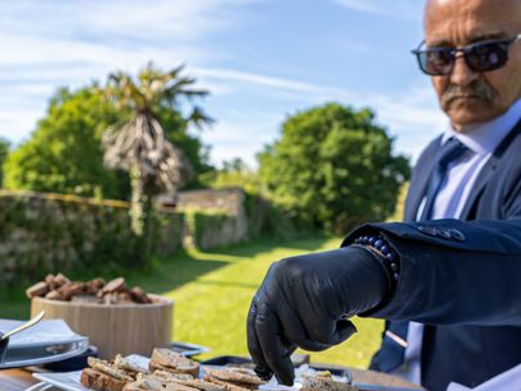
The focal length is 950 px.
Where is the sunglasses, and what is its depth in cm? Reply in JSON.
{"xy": [470, 54], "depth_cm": 136.7}
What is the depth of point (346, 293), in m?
0.748
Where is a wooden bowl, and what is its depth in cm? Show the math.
Position in the image: (115, 323)
Edge pixels: (32, 312), (171, 330)
Size in the image = sqrt((171 - 32)**2 + (330 - 312)**2) = 140 px
Real size ~ 17.9 cm
Depth = focal length * real size / size in the image = 950 * 17.9 / 140 = 121.5 cm
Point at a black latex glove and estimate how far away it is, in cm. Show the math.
Position in the image: (310, 306)
Edge pixels: (250, 353), (377, 256)
Size in the image = sqrt((377 - 250)**2 + (353 - 256)**2) = 160 px
Real size ~ 12.6 cm
Depth = focal length * real size / size in the image = 950 * 12.6 / 160 = 74.8 cm
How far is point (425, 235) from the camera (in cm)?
80.1
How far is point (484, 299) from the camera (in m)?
0.836
